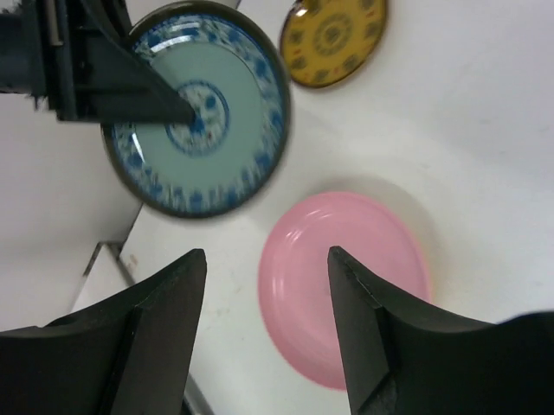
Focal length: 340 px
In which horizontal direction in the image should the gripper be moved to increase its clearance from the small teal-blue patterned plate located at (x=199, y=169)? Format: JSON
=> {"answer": "right"}
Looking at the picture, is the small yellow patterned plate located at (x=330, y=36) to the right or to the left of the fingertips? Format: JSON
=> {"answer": "right"}
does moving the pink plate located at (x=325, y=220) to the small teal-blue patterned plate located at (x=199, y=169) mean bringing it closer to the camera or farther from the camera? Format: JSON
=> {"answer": "closer"}
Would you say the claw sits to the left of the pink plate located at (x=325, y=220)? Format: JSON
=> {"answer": true}
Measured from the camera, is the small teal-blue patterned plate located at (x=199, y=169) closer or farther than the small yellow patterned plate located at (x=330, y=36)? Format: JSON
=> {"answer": "closer"}
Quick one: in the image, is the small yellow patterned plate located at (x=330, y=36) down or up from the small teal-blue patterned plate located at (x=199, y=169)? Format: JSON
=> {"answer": "up"}
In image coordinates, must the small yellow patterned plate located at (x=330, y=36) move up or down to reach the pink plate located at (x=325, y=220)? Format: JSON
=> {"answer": "down"}
